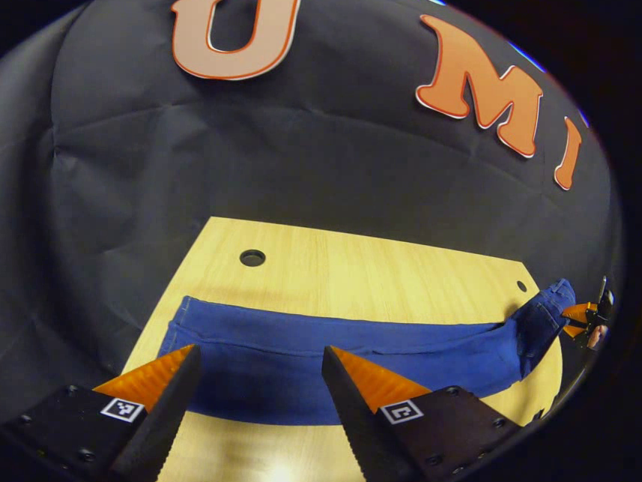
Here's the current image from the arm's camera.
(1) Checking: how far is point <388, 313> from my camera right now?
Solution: 0.457 m
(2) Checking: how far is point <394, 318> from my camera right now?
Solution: 0.449 m
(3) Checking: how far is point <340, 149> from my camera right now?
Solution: 0.481 m
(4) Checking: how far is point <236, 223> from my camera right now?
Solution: 0.626 m
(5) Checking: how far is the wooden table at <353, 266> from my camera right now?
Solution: 0.567 m
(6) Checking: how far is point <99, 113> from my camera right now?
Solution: 0.283 m
